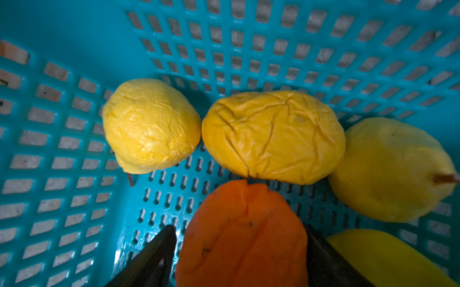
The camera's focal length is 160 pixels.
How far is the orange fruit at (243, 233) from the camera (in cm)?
7.6
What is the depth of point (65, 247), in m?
0.094
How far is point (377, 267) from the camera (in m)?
0.068
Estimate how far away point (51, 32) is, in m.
0.074
